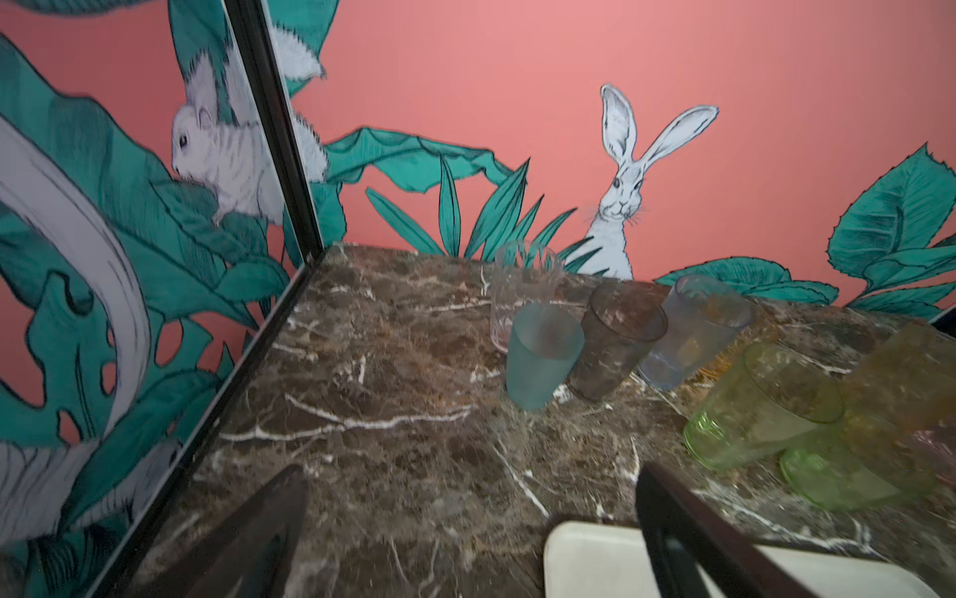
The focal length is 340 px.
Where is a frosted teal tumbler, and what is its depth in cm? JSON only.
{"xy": [545, 343], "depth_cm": 36.3}
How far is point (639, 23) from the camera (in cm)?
40.0
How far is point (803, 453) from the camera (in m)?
0.362
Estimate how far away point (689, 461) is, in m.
0.402
